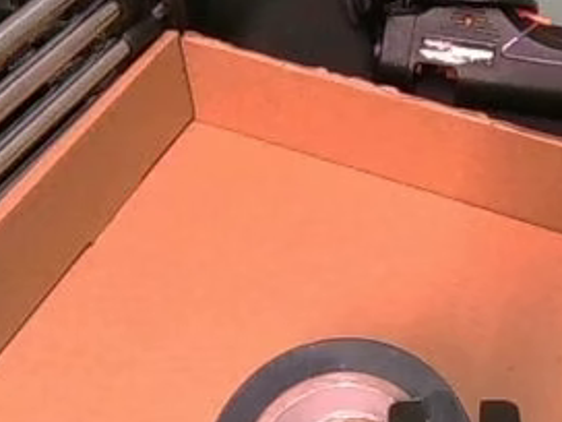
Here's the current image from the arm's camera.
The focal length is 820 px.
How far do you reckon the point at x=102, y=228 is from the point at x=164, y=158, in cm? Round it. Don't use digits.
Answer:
Four centimetres.
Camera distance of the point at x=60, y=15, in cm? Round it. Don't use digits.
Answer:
Twenty-five centimetres.
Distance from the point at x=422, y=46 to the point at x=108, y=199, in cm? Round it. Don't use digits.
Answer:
Thirteen centimetres.
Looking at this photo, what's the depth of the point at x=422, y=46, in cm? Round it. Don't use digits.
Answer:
Thirty centimetres.
